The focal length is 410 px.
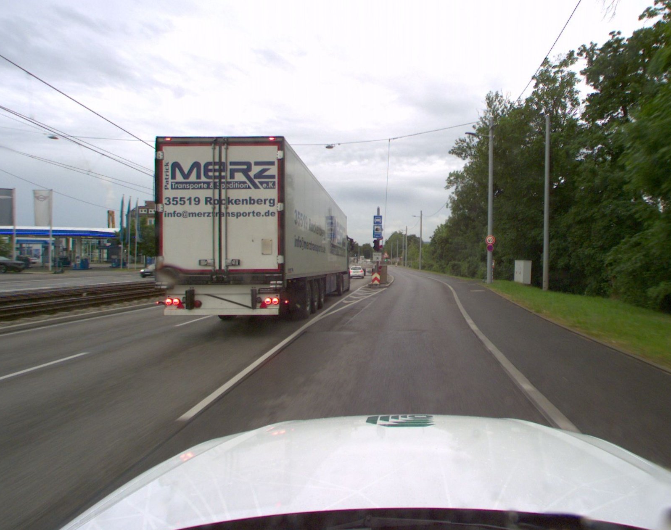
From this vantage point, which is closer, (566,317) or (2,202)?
(566,317)

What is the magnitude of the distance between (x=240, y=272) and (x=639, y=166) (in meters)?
10.0

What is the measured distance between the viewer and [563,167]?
2784cm

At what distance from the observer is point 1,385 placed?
6.01 m

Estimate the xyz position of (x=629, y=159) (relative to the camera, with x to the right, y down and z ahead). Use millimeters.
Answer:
(8042, -2857, 10037)

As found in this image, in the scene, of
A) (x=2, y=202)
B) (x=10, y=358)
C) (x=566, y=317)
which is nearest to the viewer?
(x=10, y=358)

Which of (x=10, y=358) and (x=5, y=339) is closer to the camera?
(x=10, y=358)

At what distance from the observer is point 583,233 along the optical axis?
74.6 ft

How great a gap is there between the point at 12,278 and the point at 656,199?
1757 inches

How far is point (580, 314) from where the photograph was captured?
10046 mm

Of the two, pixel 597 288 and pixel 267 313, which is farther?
pixel 597 288

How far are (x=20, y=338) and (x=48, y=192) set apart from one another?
4148 centimetres

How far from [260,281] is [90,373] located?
282 centimetres

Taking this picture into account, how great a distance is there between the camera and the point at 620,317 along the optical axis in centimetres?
912

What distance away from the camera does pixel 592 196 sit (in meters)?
22.0

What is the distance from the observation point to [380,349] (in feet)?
24.1

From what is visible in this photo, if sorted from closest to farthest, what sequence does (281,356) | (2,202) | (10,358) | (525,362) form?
(525,362) → (281,356) → (10,358) → (2,202)

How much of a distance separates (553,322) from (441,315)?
3.23 m

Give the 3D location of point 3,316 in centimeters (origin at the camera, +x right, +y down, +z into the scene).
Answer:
(-942, 146, 1343)

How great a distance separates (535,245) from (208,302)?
27145 mm

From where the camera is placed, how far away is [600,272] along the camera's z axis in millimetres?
22542

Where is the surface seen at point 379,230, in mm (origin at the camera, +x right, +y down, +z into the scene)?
(3092, -2250, 27104)

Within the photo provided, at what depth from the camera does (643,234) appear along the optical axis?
12432 millimetres
